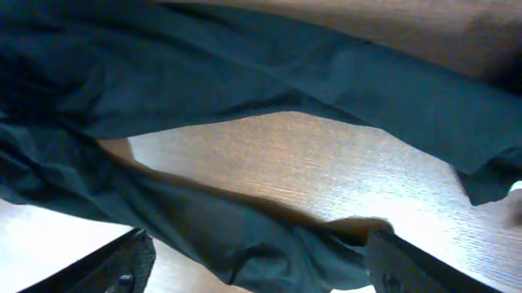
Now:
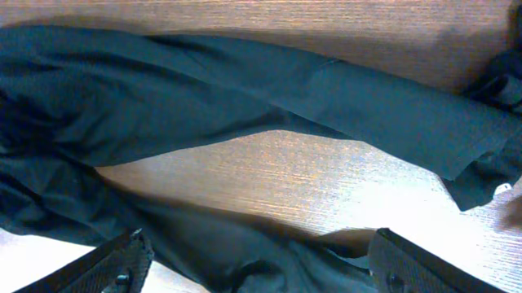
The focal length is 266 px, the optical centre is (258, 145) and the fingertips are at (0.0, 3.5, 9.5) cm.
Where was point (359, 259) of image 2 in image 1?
[365, 247]
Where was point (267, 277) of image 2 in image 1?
[269, 260]
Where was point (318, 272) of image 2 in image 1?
[322, 258]
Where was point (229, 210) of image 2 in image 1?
[234, 191]
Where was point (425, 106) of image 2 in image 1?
[453, 95]
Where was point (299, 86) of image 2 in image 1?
[319, 67]
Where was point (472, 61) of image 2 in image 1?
[505, 51]
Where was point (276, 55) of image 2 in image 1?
[298, 32]
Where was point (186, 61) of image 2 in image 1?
[200, 32]
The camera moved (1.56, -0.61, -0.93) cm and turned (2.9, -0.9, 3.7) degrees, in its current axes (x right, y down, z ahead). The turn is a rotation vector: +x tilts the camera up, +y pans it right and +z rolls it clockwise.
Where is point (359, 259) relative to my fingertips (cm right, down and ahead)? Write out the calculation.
Same point in image 1: (365, 247)
Lens distortion: small
Without the rotation = (365, 247) rotated by (-2.9, 0.9, -3.7) degrees = (379, 256)
Shift in x = 379 - 359 = 20 px
Pixels from centre = 379 - 258 = 121 px
Depth = (focal length × move right - pixels from centre × move ahead) / shift = (266 × 1.56 - 121 × (-0.93)) / 20 = (414.96 - (-112.53)) / 20 = 527.49 / 20 = 26.4 cm
Right of the camera ≈ 10.2 cm
Down from the camera ≈ 11.4 cm
Offset = (right, down, depth) - fingertips = (10.2, 11.4, 26.4) - (0.0, 3.5, 9.5) = (10.2, 7.9, 16.9) cm
Is that point where the fingertips would close? no
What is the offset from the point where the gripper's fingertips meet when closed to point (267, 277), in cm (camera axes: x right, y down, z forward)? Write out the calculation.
Same point in image 1: (269, 260)
Lens distortion: small
Without the rotation = (269, 260) rotated by (-2.9, 0.9, -3.7) degrees = (282, 275)
Shift in x = 282 - 267 = 15 px
Pixels from centre = 282 - 258 = 24 px
Depth = (focal length × move right - pixels from centre × move ahead) / shift = (266 × 1.56 - 24 × (-0.93)) / 15 = (414.96 - (-22.32)) / 15 = 437.28 / 15 = 29.2 cm
Right of the camera = (x - centre x) × depth / focal length = (267 - 258) × 29.2 / 266 = 1.0 cm
Down from the camera = (y - centre y) × depth / focal length = (277 - 145) × 29.2 / 266 = 14.5 cm
Offset = (right, down, depth) - fingertips = (1.0, 14.5, 29.2) - (0.0, 3.5, 9.5) = (1.0, 11.0, 19.7) cm
Is that point where the fingertips would close? no
